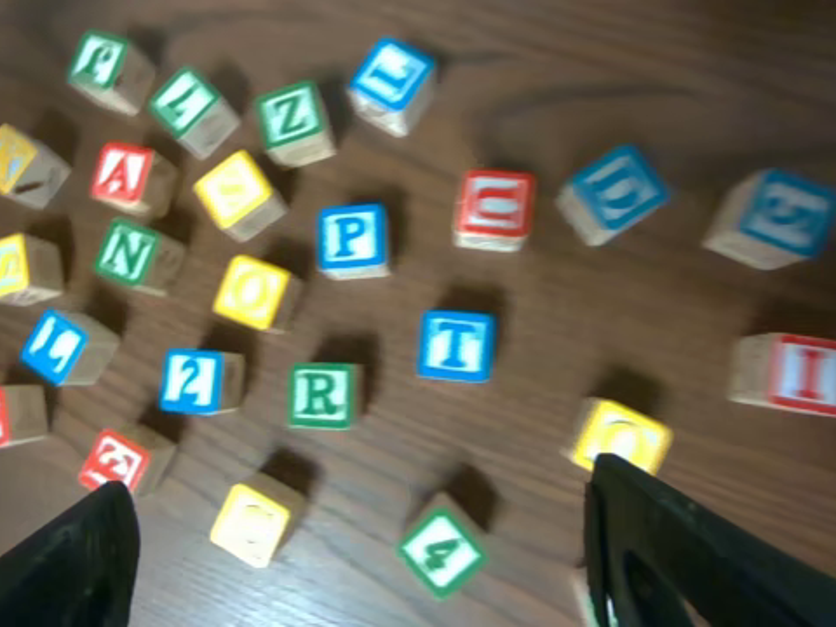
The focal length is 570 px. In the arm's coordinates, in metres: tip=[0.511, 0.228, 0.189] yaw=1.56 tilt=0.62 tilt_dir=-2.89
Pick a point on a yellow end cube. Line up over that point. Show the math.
Yellow end cube: pixel (7, 155)
Going straight down, the gripper lands at: (416, 447)
Gap right in the image ≈ -0.220 m
Gap up in the image ≈ 0.155 m
Image right, in the arm's axes = (cos(yaw), sin(yaw)) = (cos(1.56), sin(1.56)) = (0.011, 1.000)
Image up, in the arm's axes = (-sin(yaw), cos(yaw)) = (-1.000, 0.011)
Move = gap right * image right + gap up * image up = -0.220 * (0.011, 1.000) + 0.155 * (-1.000, 0.011) = (-0.157, -0.218) m
Goal = tip + move = (0.511, 0.228) + (-0.157, -0.218) = (0.354, 0.010) m
Distance to move = sqrt((-0.157)^2 + (-0.218)^2) = 0.269 m
Lined up to begin with (within 0.02 m)? 0.269 >= 0.02, so no
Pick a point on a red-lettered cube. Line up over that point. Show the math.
Red-lettered cube: pixel (498, 192)
Going straight down, the gripper lands at: (416, 447)
Gap right in the image ≈ 0.042 m
Gap up in the image ≈ 0.115 m
Image right, in the arm's axes = (cos(yaw), sin(yaw)) = (cos(1.56), sin(1.56)) = (0.011, 1.000)
Image up, in the arm's axes = (-sin(yaw), cos(yaw)) = (-1.000, 0.011)
Move = gap right * image right + gap up * image up = 0.042 * (0.011, 1.000) + 0.115 * (-1.000, 0.011) = (-0.115, 0.043) m
Goal = tip + move = (0.511, 0.228) + (-0.115, 0.043) = (0.396, 0.271) m
Distance to move = sqrt((-0.115)^2 + 0.043^2) = 0.123 m
Lined up to begin with (within 0.02 m)? 0.123 >= 0.02, so no
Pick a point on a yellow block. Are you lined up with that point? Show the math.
Yellow block: pixel (232, 188)
Going straight down, the gripper lands at: (416, 447)
Gap right in the image ≈ -0.086 m
Gap up in the image ≈ 0.126 m
Image right, in the arm's axes = (cos(yaw), sin(yaw)) = (cos(1.56), sin(1.56)) = (0.011, 1.000)
Image up, in the arm's axes = (-sin(yaw), cos(yaw)) = (-1.000, 0.011)
Move = gap right * image right + gap up * image up = -0.086 * (0.011, 1.000) + 0.126 * (-1.000, 0.011) = (-0.127, -0.085) m
Goal = tip + move = (0.511, 0.228) + (-0.127, -0.085) = (0.384, 0.143) m
Distance to move = sqrt((-0.127)^2 + (-0.085)^2) = 0.153 m
Lined up (within 0.02 m)? 0.153 >= 0.02, so no
